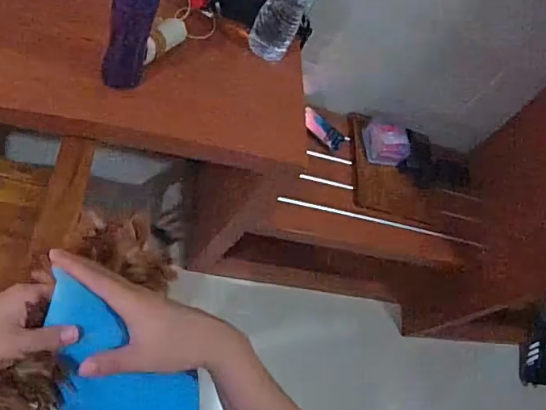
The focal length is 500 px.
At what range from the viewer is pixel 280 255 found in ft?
4.235

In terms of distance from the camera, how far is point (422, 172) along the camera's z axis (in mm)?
1403

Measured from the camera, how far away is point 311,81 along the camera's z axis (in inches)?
51.04

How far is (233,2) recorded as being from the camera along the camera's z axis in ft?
3.233

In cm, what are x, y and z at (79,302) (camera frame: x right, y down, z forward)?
(-15.7, 8.1, 37.9)

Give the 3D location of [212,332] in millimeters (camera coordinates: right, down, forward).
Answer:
(-49, 108, 411)

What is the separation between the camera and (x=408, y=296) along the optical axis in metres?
1.475

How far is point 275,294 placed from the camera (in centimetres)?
151.2

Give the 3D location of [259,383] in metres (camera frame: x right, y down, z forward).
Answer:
(-0.005, 0.152, 0.410)

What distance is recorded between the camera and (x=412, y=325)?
1.559m

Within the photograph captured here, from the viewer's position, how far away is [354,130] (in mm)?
1352

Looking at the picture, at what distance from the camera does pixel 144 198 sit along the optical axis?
1.443 m
